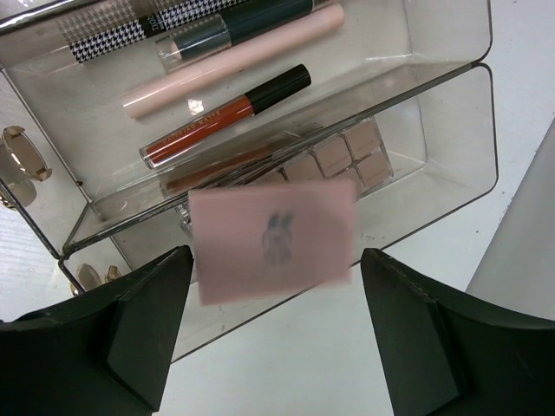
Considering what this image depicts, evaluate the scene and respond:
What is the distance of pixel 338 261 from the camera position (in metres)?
0.149

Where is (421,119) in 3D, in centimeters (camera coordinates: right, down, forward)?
(10.5, -6.2, 24.2)

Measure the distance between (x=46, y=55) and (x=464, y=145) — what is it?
0.781 ft

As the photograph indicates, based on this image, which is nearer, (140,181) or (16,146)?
(16,146)

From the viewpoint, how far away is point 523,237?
1.082 ft

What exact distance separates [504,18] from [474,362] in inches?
10.56

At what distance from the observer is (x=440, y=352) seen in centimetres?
7.5

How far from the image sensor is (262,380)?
0.914 feet

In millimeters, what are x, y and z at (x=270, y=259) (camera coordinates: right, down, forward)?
(-2, 22, 143)

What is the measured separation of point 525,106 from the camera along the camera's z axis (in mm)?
269

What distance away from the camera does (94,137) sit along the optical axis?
18.2cm

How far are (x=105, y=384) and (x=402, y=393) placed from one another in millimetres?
81

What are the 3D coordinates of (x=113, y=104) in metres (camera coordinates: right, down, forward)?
(-0.085, -0.054, 0.179)

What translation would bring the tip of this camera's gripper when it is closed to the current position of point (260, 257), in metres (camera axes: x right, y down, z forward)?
(-0.006, 0.001, -0.007)

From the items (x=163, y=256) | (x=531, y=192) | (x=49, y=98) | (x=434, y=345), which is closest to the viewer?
(x=434, y=345)

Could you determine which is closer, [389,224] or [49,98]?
[49,98]

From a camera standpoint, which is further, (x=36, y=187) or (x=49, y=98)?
(x=49, y=98)

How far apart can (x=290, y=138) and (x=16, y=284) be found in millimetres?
178

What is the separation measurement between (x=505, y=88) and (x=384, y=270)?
0.227 metres

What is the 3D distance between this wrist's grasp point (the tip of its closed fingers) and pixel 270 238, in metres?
0.011

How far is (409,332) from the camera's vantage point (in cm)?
9.3

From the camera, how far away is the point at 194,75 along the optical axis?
0.177 metres

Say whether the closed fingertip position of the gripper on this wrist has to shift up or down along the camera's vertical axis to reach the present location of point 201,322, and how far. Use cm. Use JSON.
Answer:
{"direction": "down", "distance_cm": 5.8}

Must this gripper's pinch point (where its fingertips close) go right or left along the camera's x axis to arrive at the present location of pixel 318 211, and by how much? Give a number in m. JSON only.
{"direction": "right", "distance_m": 0.018}

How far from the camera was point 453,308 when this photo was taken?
78 millimetres

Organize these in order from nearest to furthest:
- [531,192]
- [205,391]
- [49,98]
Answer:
[49,98]
[205,391]
[531,192]

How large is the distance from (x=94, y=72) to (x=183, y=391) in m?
0.227
